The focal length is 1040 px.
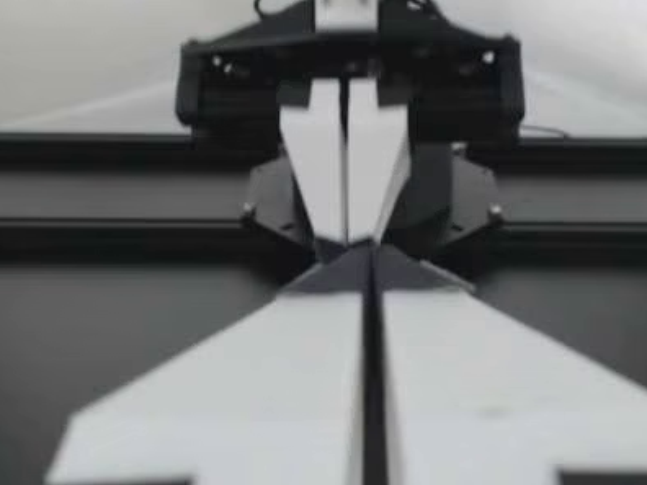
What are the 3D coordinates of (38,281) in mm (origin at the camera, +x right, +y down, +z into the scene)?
(-199, 27, 744)

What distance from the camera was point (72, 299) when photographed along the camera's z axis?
2.370 ft

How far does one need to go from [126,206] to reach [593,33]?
42.9cm

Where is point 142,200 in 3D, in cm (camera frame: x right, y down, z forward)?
(-14.6, -3.5, 85.4)

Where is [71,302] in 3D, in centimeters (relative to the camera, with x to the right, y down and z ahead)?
(-17.0, 4.1, 71.8)

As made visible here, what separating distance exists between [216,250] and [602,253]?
0.283 m

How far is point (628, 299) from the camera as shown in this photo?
701mm

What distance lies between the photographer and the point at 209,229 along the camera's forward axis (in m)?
0.779

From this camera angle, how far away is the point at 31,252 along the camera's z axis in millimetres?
781

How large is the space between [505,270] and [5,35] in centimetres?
49.5

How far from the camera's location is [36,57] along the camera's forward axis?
0.940 meters

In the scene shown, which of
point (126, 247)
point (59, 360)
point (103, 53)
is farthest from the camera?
point (103, 53)

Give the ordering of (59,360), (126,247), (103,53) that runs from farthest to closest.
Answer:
(103,53) → (126,247) → (59,360)

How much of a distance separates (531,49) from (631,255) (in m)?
0.247

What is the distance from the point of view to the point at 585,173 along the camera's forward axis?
878 mm

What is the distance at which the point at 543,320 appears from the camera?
682 mm

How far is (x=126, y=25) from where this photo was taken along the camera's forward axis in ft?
3.031

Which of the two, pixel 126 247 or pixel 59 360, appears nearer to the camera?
pixel 59 360

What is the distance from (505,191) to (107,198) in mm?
325

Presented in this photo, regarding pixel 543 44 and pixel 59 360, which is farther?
pixel 543 44

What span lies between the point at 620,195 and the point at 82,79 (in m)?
0.483

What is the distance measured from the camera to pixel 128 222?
788 mm

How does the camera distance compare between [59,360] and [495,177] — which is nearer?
[59,360]
